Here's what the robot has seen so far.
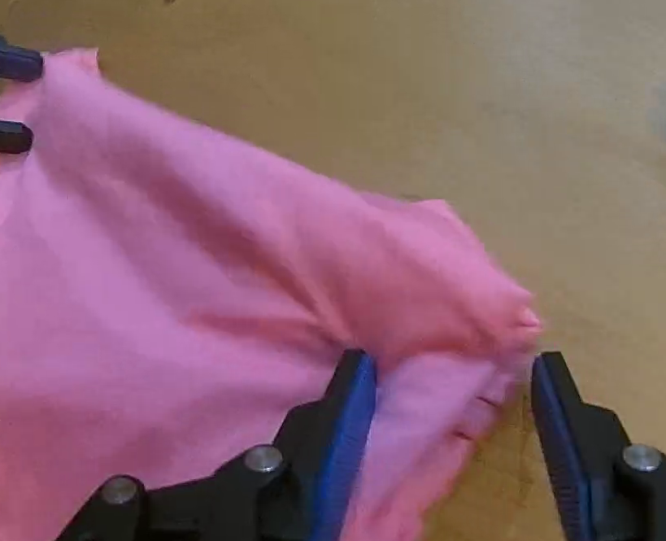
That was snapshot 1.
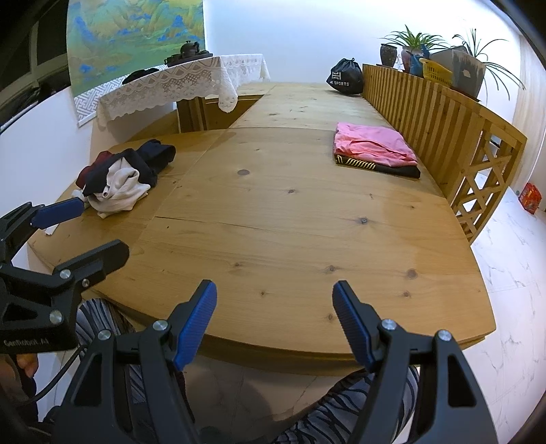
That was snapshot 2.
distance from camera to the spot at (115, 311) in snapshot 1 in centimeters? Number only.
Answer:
14.6
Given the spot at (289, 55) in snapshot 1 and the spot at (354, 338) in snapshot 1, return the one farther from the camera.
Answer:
spot at (289, 55) in snapshot 1
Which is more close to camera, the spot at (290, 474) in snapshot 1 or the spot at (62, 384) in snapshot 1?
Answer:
spot at (290, 474) in snapshot 1
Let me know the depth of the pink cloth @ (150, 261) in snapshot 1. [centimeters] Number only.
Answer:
14.7
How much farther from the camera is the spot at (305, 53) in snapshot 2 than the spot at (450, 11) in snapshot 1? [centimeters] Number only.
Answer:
135.7
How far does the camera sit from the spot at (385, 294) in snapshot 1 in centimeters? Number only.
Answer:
12.3
